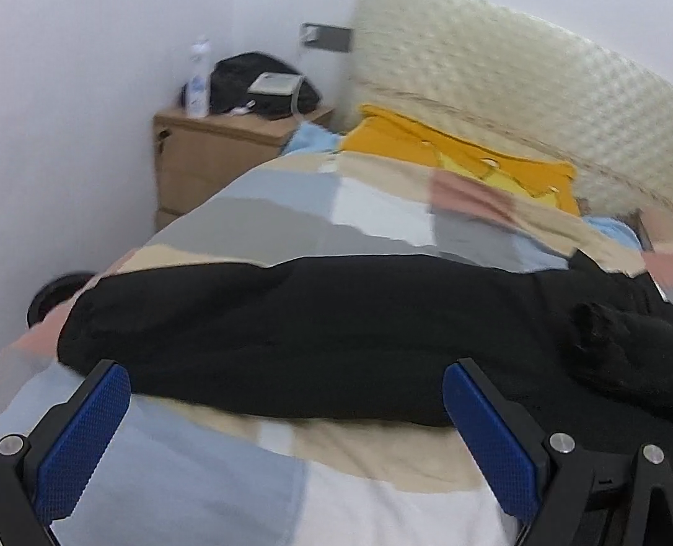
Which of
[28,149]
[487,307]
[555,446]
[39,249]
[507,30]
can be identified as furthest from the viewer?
[507,30]

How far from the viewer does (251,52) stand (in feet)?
3.78

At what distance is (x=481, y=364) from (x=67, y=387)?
1.257ft

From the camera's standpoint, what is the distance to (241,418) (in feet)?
0.99

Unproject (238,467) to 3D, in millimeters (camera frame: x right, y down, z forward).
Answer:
(-72, 154, 265)

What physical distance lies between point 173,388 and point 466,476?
0.26 metres

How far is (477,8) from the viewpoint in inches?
32.28

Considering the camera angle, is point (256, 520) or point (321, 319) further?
point (321, 319)

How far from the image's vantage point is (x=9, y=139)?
20.60 inches

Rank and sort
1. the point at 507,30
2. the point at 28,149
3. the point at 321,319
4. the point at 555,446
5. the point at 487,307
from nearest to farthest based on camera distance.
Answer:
the point at 555,446, the point at 321,319, the point at 487,307, the point at 28,149, the point at 507,30

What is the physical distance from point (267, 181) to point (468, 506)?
609 mm

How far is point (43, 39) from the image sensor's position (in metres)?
0.49

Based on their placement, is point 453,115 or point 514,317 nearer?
point 514,317

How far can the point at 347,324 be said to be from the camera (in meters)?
0.34

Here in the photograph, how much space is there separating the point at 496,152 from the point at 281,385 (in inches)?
34.70

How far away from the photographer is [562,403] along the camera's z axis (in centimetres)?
33.3

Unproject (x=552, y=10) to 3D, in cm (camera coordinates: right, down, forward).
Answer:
(67.8, -75.2, 79.7)

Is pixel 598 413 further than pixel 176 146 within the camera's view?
No

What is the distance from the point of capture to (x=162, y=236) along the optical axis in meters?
0.51

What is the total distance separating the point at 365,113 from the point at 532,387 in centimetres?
85.5

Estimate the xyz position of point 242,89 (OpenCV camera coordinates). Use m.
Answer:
(-0.266, -0.540, 1.004)

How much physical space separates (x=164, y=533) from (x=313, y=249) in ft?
1.33

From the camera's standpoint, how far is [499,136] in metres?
0.97
